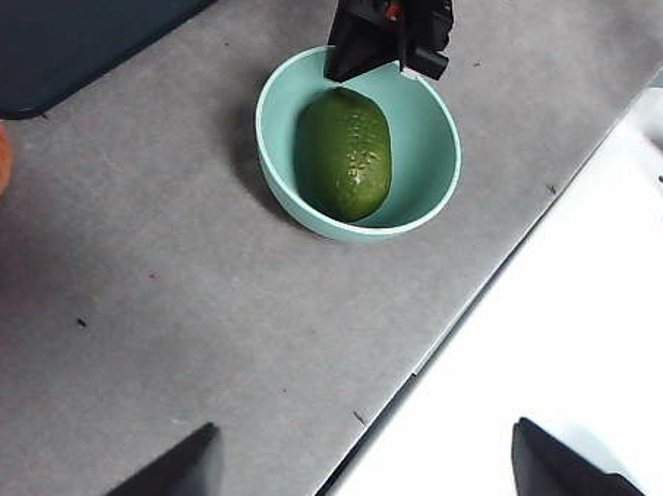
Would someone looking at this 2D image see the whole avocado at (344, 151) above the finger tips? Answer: yes
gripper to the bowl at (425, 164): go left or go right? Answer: right
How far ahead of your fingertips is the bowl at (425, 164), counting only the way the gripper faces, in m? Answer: 0.305 m
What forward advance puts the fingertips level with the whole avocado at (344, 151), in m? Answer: 0.268 m
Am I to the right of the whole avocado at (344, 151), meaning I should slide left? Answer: yes
